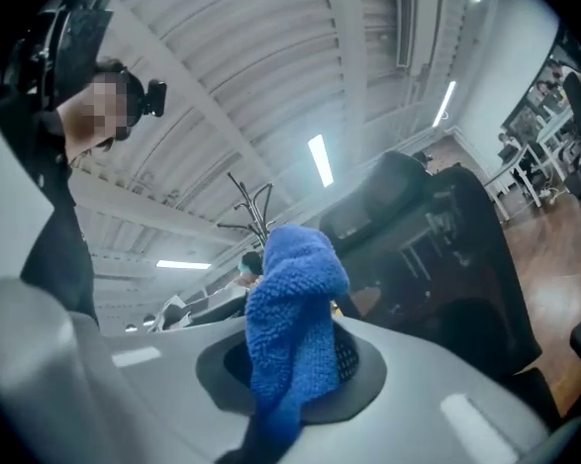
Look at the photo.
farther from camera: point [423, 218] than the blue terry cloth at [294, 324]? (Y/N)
Y

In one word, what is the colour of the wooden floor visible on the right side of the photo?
Brown

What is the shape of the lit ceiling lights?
The lit ceiling lights are long, narrow rectangles.

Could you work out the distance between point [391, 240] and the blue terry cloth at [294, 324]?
around 35.5 centimetres

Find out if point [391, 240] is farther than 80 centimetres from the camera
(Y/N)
N

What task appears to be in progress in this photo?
A cloth appears to be being picked up or moved above a table.

